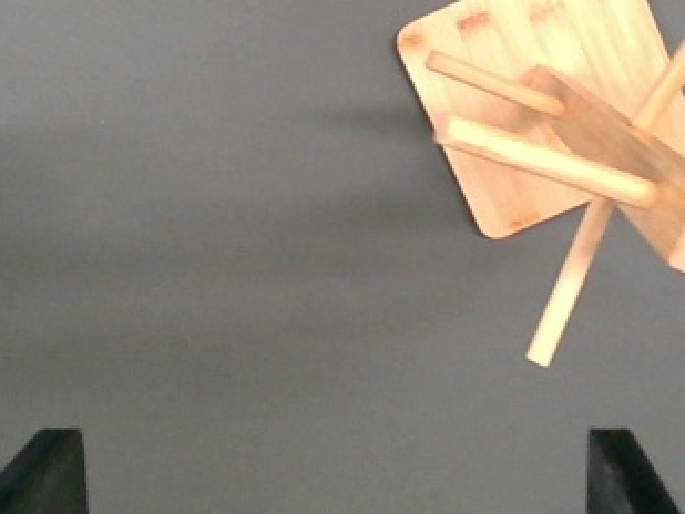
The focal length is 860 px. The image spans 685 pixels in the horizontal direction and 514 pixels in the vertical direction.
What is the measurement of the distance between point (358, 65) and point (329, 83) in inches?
0.92

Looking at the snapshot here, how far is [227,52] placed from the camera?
579mm

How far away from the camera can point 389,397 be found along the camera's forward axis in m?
0.648

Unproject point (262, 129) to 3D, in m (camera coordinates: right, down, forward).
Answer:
(-0.055, -0.089, 0.593)

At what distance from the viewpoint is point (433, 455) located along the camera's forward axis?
660 mm

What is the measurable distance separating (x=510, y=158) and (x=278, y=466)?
0.472 m

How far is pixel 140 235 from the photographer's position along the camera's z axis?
625mm

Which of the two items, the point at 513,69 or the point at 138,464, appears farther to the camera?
the point at 138,464

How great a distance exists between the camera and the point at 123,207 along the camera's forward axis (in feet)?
2.032

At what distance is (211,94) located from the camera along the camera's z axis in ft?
1.931

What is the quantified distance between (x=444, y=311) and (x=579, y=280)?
0.865 ft

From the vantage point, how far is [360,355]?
0.640 meters

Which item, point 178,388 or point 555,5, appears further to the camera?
point 178,388

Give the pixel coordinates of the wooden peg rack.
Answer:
(593, 118)

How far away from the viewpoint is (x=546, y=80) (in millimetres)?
520

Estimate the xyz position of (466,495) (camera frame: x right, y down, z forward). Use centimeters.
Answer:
(9.4, 17.8, 66.8)

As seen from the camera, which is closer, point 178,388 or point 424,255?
point 424,255

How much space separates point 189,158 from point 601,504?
49.8 centimetres
